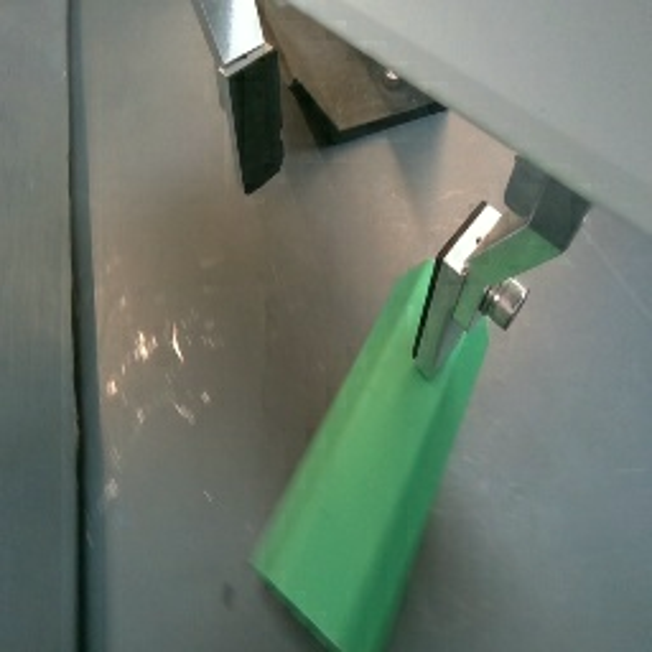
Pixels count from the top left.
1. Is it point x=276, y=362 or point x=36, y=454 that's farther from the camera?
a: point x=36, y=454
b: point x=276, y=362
b: point x=276, y=362
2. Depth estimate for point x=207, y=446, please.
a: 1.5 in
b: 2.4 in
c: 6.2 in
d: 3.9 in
c: 6.2 in
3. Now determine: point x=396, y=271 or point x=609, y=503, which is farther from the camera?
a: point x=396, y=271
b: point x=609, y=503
a: point x=396, y=271
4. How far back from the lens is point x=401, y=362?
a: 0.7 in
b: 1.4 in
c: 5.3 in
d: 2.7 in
c: 5.3 in
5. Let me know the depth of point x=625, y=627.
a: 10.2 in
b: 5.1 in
b: 5.1 in
